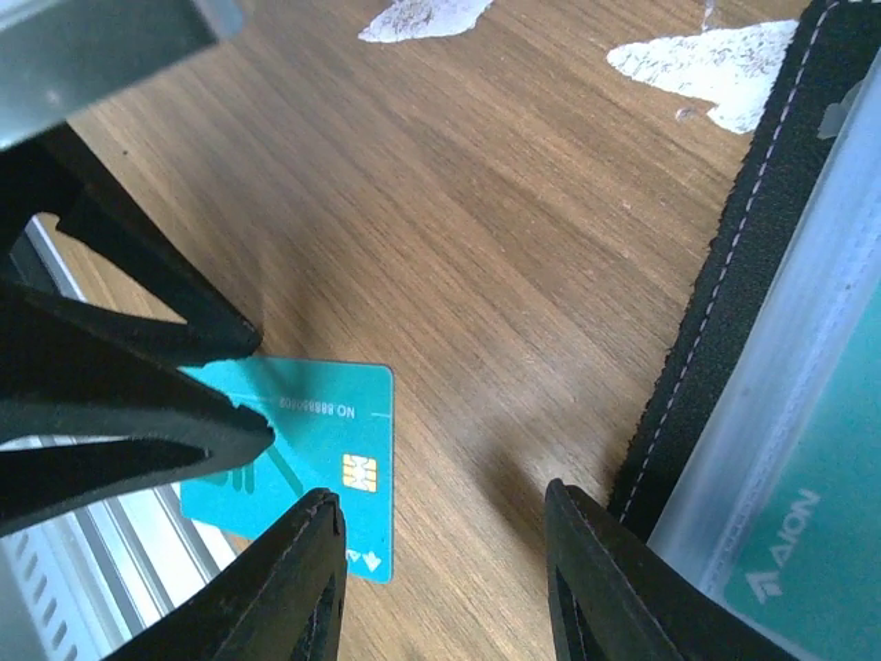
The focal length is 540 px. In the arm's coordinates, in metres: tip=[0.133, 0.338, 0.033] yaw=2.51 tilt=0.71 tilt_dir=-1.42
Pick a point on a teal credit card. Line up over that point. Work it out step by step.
Teal credit card: pixel (328, 412)
Where the gripper would land: (502, 487)
Error right in the picture ≈ -0.049 m
Error up in the picture ≈ 0.013 m
Picture right, in the arm's axes = (cos(yaw), sin(yaw)) = (cos(2.51), sin(2.51)) = (-0.807, 0.590)
Picture up, in the arm's axes = (-sin(yaw), cos(yaw)) = (-0.590, -0.807)
Move = error right × picture right + error up × picture up = -0.049 × (-0.807, 0.590) + 0.013 × (-0.590, -0.807) = (0.032, -0.039) m
Target = tip + move = (0.133, 0.338) + (0.032, -0.039) = (0.165, 0.299) m
Distance to move = √(0.032² + (-0.039)²) = 0.050 m
Lined up before moving (within 0.02 m)? 0.050 ≥ 0.02, so no
